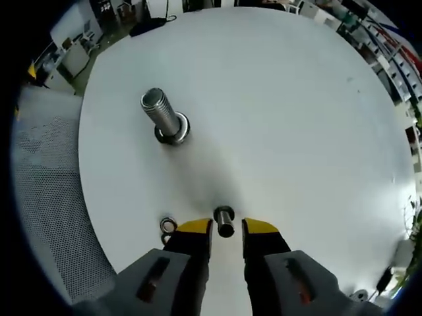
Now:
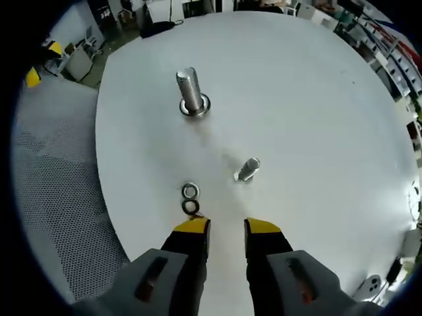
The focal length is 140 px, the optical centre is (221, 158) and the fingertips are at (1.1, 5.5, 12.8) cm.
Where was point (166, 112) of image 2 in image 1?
[147, 130]
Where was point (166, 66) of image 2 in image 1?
[153, 69]
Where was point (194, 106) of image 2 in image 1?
[170, 132]
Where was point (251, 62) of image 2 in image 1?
[248, 65]
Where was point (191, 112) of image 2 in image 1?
[167, 138]
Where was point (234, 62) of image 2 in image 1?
[228, 66]
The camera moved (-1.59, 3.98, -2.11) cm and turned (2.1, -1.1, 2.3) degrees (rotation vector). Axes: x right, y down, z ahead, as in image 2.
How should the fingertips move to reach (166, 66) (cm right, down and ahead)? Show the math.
In image 1: (153, 69)
Lens distortion: too large to triangulate
Estimated depth ≈ 20.0 cm
Right of the camera ≈ -10.0 cm
Down from the camera ≈ -16.7 cm
From the fingertips = (right, down, depth) − fingertips = (-10.0, -16.7, 20.0) − (1.1, 5.5, 12.8) = (-11.1, -22.2, 7.2) cm
Between the fingers? no
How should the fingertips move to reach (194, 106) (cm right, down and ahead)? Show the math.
In image 1: (170, 132)
Lens distortion: too large to triangulate
Estimated depth ≈ 14.7 cm
Right of the camera ≈ -3.0 cm
Down from the camera ≈ -5.8 cm
From the fingertips = (right, down, depth) − fingertips = (-3.0, -5.8, 14.7) − (1.1, 5.5, 12.8) = (-4.1, -11.3, 1.9) cm
Between the fingers? no
